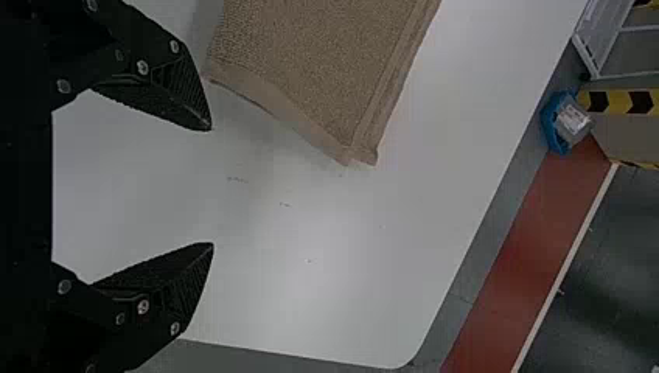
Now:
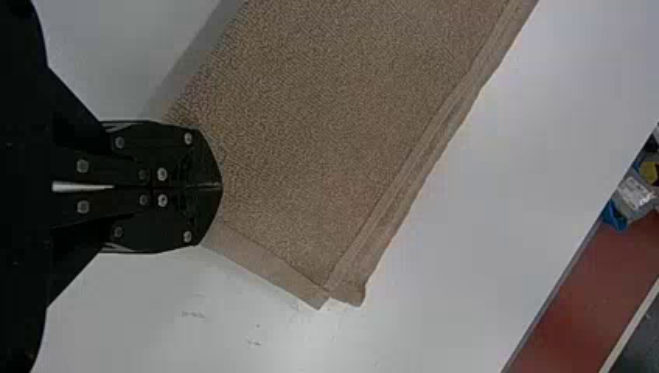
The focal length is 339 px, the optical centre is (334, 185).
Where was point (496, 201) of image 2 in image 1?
[460, 84]
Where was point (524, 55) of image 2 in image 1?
out of view
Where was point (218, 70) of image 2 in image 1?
out of view
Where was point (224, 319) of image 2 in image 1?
[262, 184]
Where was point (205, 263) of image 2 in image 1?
[243, 135]
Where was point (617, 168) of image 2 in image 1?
[551, 57]
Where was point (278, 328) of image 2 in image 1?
[304, 193]
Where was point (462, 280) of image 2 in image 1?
[440, 153]
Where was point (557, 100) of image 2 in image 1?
out of view
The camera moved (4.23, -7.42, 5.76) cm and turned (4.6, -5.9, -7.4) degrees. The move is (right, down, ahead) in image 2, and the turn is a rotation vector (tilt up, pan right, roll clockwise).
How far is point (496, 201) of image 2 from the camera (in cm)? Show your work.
Match in image 1: (460, 84)
Lens distortion: small
Without the rotation = (460, 84) rotated by (-4.6, 5.9, 7.4) degrees = (509, 129)
Disparity in y = 129 - 201 = -72 px
Pixels from centre = 129 - 185 = -56 px
Depth = (focal length * move down - pixels from centre * move ahead) / disparity = (339 * (-7.42) - (-56) * 5.76) / (-72) = (-2515.38 - (-322.56)) / (-72) = -2192.82 / (-72) = 30.5 cm
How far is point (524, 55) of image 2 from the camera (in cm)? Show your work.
Match in image 1: out of view, so can't triangulate
Depth by eye ≈ 27.9 cm
